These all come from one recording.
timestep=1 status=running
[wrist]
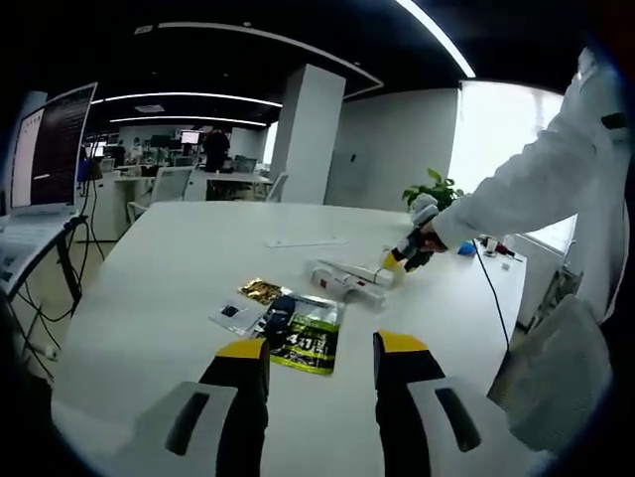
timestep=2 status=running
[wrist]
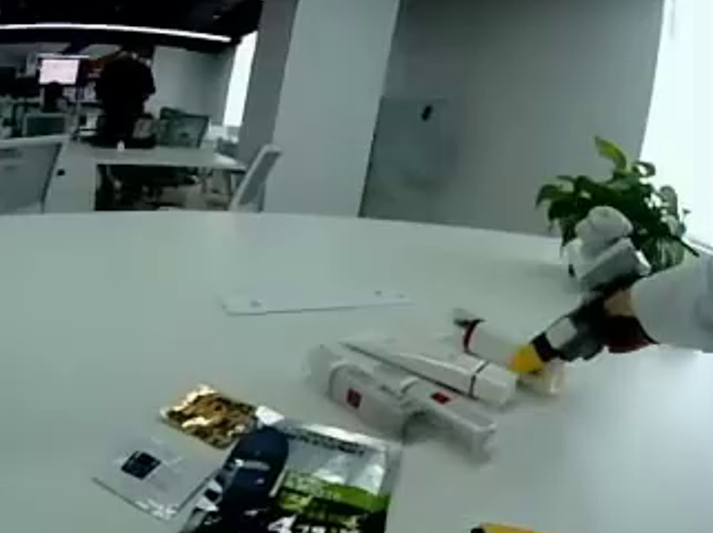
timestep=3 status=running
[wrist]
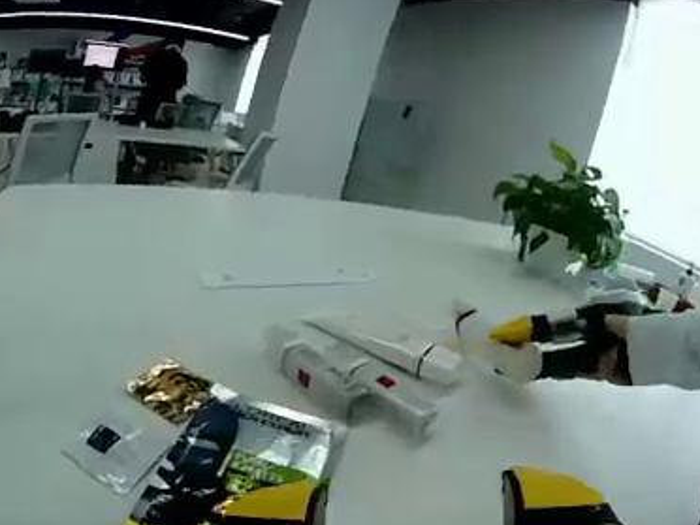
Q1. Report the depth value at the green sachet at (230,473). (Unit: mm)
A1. roughly 235 millimetres

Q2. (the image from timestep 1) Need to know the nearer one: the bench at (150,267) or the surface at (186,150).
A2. the bench at (150,267)

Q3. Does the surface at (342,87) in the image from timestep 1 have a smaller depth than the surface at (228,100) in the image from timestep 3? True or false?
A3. true

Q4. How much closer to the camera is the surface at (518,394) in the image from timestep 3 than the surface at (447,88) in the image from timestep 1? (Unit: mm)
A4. 1614 millimetres

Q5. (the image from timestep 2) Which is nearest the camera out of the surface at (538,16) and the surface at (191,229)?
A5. the surface at (191,229)

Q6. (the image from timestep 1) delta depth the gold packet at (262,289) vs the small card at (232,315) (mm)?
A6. roughly 80 millimetres

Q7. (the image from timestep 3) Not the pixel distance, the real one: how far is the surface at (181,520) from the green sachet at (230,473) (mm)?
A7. roughly 52 millimetres

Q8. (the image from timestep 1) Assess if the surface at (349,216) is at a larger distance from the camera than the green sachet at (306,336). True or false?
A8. true

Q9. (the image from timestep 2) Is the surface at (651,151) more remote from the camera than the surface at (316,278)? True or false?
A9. true

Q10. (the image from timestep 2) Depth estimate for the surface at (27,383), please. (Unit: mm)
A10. roughly 328 millimetres

